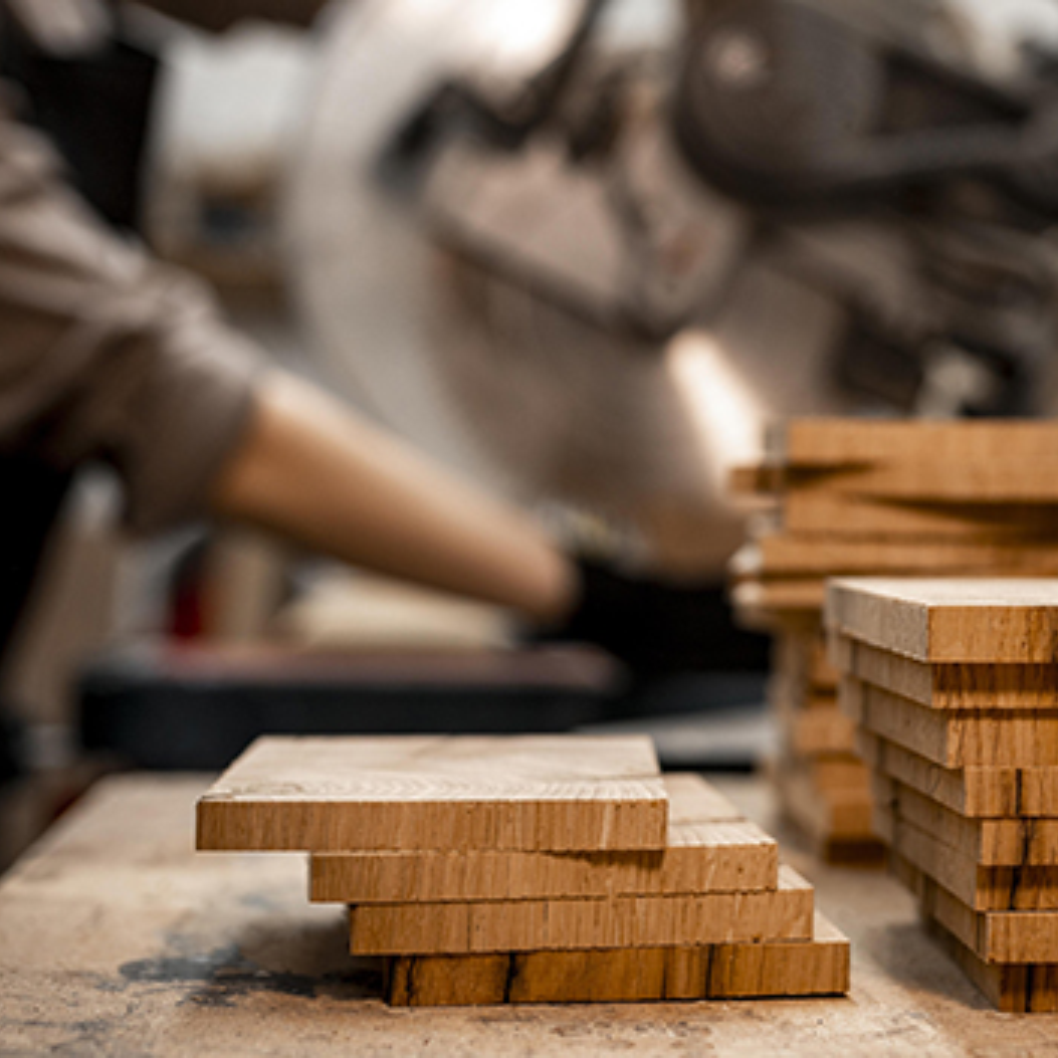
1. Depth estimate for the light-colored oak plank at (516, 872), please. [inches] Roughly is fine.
It's 23 inches away.
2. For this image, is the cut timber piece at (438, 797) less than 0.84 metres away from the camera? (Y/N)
Y.
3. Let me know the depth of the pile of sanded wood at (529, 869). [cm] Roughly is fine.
It's 58 centimetres away.
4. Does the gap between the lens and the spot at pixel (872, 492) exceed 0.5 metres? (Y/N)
Y.
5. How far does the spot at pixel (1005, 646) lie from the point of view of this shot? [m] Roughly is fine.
The depth is 0.57 metres.
